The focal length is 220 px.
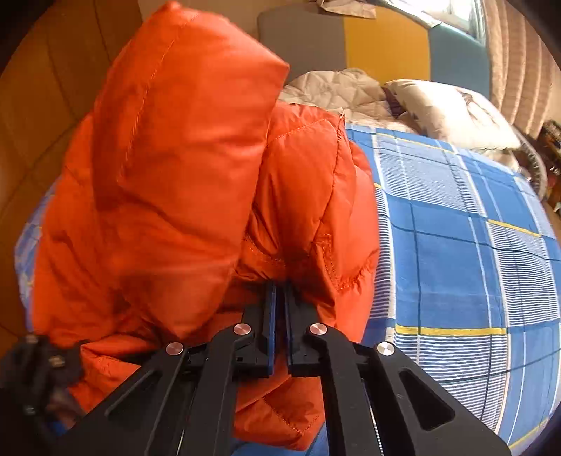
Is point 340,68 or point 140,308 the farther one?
point 340,68

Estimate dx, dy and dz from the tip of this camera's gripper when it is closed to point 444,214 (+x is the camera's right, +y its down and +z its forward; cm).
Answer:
(20.3, -6.2, 8.2)

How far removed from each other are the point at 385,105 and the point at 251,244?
0.801 m

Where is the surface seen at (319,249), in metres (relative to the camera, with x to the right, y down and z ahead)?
(0.017, 0.006, 0.090)

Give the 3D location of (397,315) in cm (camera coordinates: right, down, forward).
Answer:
(10.2, 6.9, 15.8)

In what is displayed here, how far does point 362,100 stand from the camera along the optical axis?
61.4 cm

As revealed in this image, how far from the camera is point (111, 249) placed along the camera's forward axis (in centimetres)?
7.2

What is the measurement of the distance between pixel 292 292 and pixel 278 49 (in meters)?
0.990

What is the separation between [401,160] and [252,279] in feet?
0.962

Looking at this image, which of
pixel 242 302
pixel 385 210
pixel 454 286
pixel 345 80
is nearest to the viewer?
pixel 242 302

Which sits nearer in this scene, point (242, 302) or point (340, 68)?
point (242, 302)

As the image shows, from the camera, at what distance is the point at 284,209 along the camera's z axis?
0.306 ft

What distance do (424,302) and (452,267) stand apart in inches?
2.24

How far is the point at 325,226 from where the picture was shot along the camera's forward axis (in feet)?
0.303

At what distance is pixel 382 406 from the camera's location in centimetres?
4.6

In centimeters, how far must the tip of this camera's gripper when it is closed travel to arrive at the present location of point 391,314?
10.3

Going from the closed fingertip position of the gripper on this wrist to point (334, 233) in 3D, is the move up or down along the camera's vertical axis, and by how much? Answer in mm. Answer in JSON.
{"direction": "up", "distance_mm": 38}

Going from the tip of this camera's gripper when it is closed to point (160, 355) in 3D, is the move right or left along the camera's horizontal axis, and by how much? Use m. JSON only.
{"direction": "left", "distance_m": 0.042}

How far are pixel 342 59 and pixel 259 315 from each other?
37.97 inches

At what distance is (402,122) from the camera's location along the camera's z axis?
541mm

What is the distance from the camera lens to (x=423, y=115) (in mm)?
448

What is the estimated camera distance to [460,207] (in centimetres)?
21.4

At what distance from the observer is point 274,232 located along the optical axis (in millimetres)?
97

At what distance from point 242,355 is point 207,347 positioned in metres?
0.013

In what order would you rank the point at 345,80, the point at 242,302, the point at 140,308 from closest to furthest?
the point at 140,308
the point at 242,302
the point at 345,80

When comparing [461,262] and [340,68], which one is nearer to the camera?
[461,262]

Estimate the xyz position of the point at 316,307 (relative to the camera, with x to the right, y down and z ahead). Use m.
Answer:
(0.016, 0.031, 0.091)
